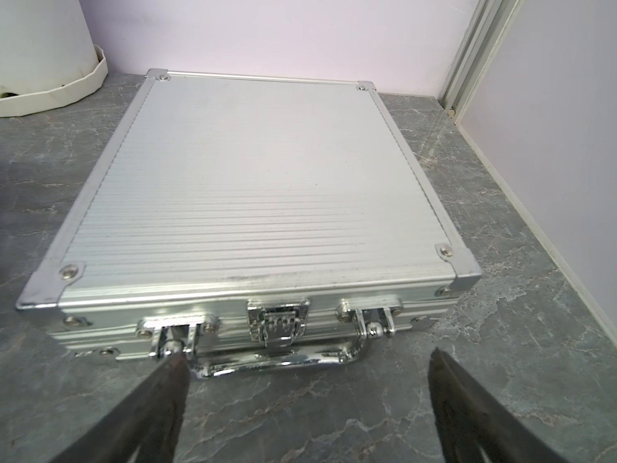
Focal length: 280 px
(1) In the image from the wrist camera, what shift lines the gripper up on the smaller silver case seen at [251, 194]?
A. left by 3.3 centimetres and down by 2.6 centimetres B. right by 3.3 centimetres and down by 2.6 centimetres C. left by 3.3 centimetres and up by 2.6 centimetres D. right by 3.3 centimetres and up by 2.6 centimetres
Solution: C
(2) remaining TCP advance to the smaller silver case seen at [251, 194]?
A. 8.6 centimetres B. 15.7 centimetres
Solution: A
